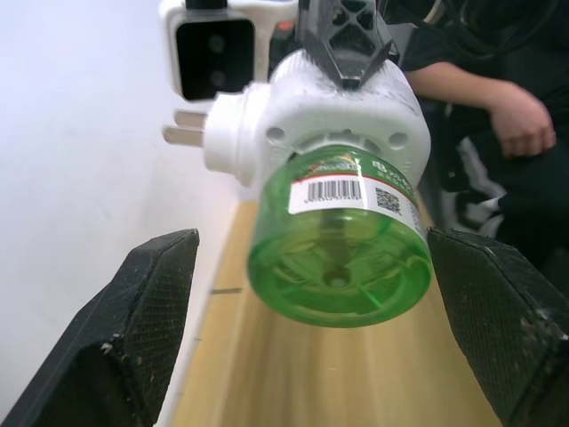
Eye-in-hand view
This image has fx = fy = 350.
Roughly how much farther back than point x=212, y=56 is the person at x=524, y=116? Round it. 0.50 m
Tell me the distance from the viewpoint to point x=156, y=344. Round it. 0.07 m
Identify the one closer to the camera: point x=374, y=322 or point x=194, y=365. point x=374, y=322
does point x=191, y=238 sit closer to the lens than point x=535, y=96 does yes
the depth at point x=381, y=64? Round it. 0.12 m
